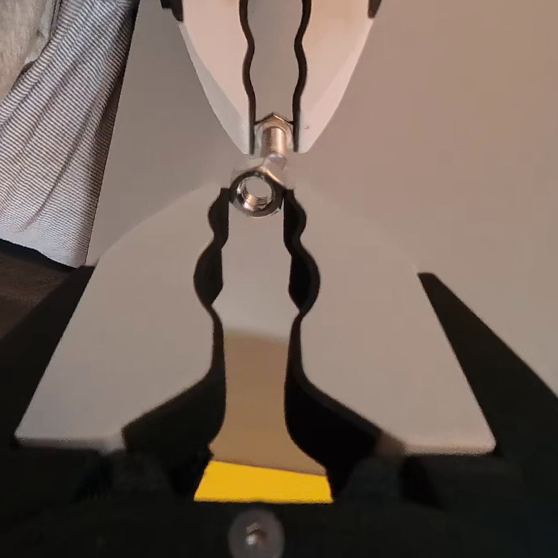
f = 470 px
The actual distance between the steel hex nut near <254, 199> and the spot at pixel <421, 476> is close to 9.4 centimetres.
From the spot at pixel <430, 335> to the bolt near <273, 141> it is 10.5 centimetres.
The spot at pixel <421, 476> is at a depth of 6.7 centimetres.
From the viewpoint of this photo, the steel hex nut near <254, 199> is 14.1 centimetres away.
Of the bolt near <273, 141> and the spot at pixel <430, 335>, the more remote from the camera is the bolt near <273, 141>.
Between the spot at pixel <442, 452> and the spot at pixel <540, 188>, the one that comes first in depth is the spot at pixel <442, 452>.
